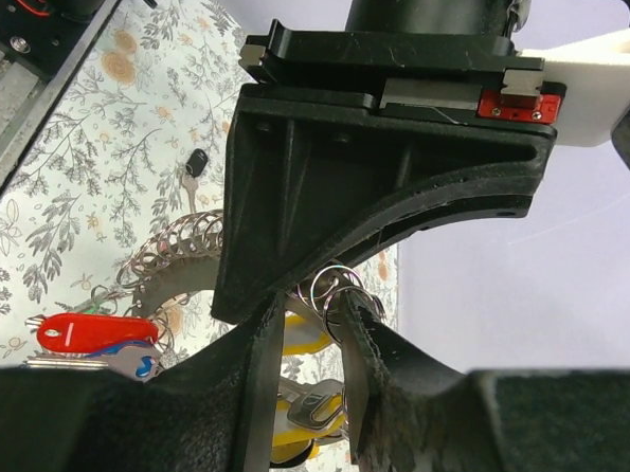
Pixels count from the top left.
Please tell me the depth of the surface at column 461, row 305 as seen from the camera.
83 centimetres

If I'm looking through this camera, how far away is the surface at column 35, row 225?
36 centimetres

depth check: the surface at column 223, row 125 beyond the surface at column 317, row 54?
yep

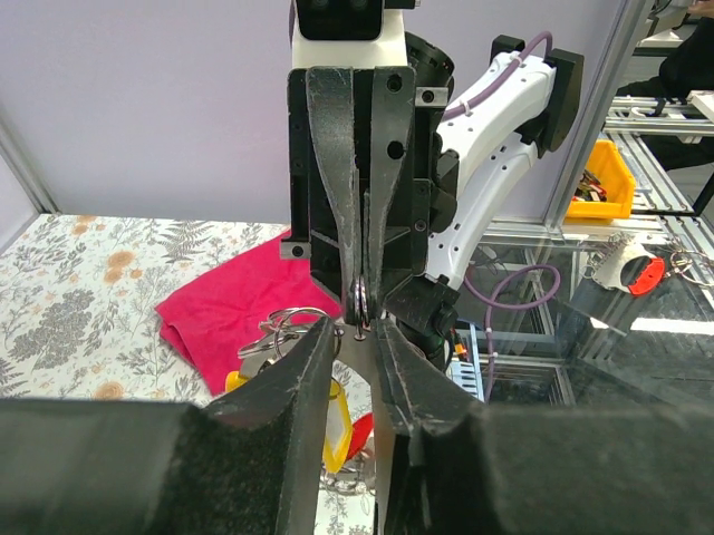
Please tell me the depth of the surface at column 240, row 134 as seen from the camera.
76 centimetres

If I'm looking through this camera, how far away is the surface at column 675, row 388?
58 centimetres

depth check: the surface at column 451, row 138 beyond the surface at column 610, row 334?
nope

